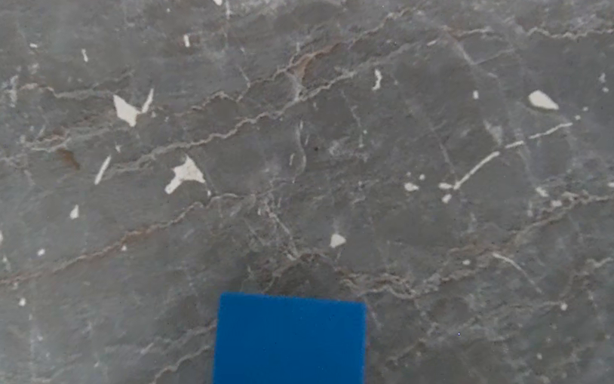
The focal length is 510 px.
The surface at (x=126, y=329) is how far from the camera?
Maybe 0.131 m.

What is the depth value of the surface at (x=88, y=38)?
Approximately 0.144 m.

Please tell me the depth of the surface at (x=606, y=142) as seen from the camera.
0.160 m from the camera.

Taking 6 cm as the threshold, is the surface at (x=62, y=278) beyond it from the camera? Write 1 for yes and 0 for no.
1

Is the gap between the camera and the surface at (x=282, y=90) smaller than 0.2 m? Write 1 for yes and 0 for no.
1

